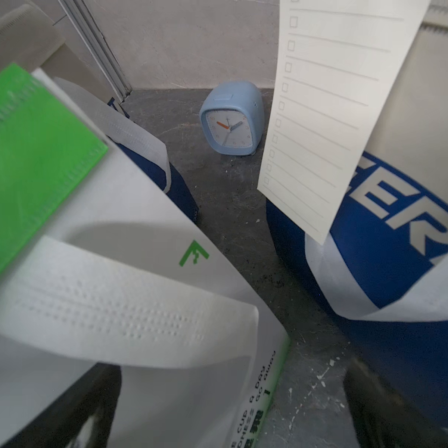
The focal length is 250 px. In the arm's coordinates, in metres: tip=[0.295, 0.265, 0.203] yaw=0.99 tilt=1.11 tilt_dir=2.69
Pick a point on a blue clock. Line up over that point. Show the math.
Blue clock: at (231, 121)
Spot straight below the gripper: (286, 399)
Gap right in the image ≈ -0.039 m
Gap up in the image ≈ 0.325 m
Image right, in the arm's axes = (cos(yaw), sin(yaw)) = (cos(0.99), sin(0.99)) = (0.549, 0.836)
Image up, in the arm's axes = (-sin(yaw), cos(yaw)) = (-0.836, 0.549)
Move = gap right · image right + gap up · image up = -0.039 · (0.549, 0.836) + 0.325 · (-0.836, 0.549) = (-0.293, 0.146) m
Goal = tip + move = (0.295, 0.265) + (-0.293, 0.146) = (0.002, 0.411) m
Length of the move = √((-0.293)² + 0.146²) = 0.327 m
Lined up before moving (within 0.02 m)? 0.327 ≥ 0.02, so no
